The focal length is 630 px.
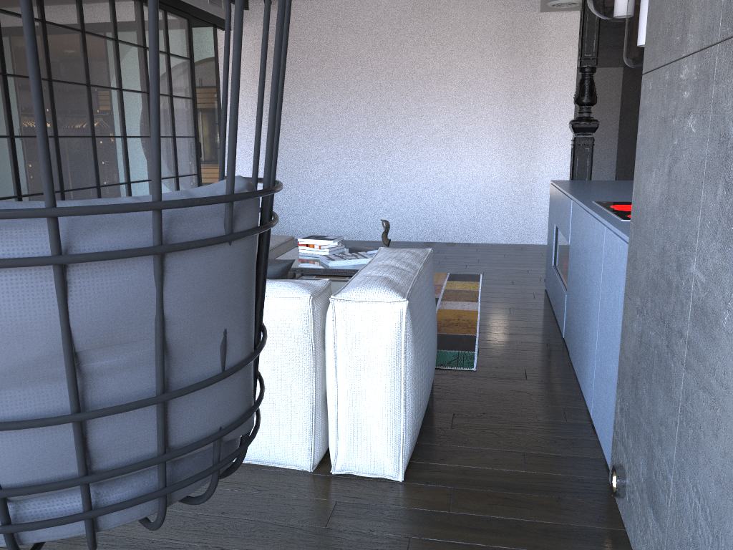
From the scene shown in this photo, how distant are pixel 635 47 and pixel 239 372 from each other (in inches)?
97.5

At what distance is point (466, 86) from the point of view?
22.4ft

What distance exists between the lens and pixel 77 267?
30.7 inches

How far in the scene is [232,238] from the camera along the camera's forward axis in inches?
35.8

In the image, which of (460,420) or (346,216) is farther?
(346,216)

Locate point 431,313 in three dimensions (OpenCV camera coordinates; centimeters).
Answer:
(27, 14, 261)

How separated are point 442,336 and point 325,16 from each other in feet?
15.1

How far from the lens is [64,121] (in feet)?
14.7

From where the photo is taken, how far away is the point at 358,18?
6893mm

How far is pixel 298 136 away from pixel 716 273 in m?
6.45

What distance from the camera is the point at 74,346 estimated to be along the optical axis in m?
0.80

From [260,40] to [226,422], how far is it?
6861 mm

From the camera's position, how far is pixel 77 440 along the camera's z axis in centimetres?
84

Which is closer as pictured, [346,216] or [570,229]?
[570,229]

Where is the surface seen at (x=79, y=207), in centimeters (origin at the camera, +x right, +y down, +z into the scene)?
(-33, -8, 74)

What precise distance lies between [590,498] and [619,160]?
36.0 feet

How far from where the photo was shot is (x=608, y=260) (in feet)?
7.87

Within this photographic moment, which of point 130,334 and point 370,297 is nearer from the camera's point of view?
point 130,334

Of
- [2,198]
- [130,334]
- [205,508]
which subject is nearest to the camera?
[130,334]

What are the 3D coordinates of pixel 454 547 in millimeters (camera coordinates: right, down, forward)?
(255, 780, 1846)

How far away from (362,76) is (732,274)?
6.32 m

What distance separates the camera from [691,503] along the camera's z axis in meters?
1.32

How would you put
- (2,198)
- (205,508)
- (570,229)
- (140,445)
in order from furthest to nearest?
(2,198)
(570,229)
(205,508)
(140,445)
